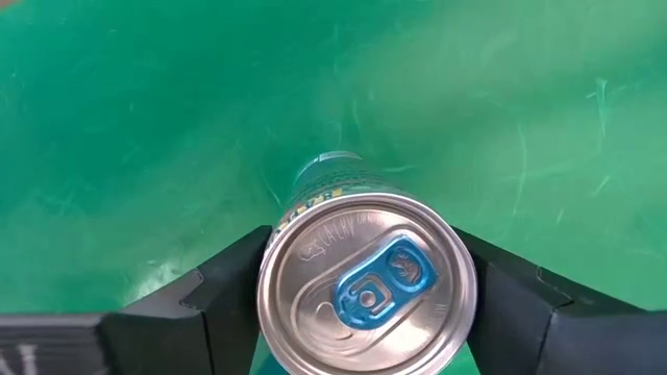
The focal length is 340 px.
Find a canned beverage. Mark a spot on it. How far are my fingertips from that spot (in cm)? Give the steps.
Where the fingertips would meet: at (365, 245), depth ~ 10.9 cm
Canned beverage: at (367, 290), depth ~ 8.1 cm
Forward = object depth - fingertip depth = 8.1 - 10.9 = -2.8 cm
Right of the fingertips ~ -0.2 cm
Down from the fingertips ~ 0.6 cm
Straight-line distance = sqrt(forward**2 + right**2 + down**2) = sqrt((-2.8)**2 + (-0.2)**2 + 0.6**2) = 2.9 cm
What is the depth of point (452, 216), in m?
0.216
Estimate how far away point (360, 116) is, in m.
0.209
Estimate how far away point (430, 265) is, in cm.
8.1
